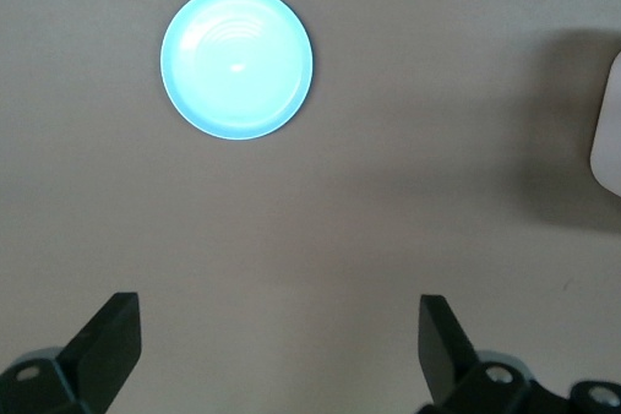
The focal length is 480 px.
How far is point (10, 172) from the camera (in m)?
0.624
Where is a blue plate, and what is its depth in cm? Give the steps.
Pixel: (235, 52)
Opposite edges: (161, 63), (311, 63)
Size in the image = 311 - 161 = 150 px
Physical size ≈ 18.6 cm
Depth = focal length · physical size / size in the image = 480 · 18.6 / 150 = 59.5 cm
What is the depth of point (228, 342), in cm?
66.2
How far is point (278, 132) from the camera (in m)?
0.611
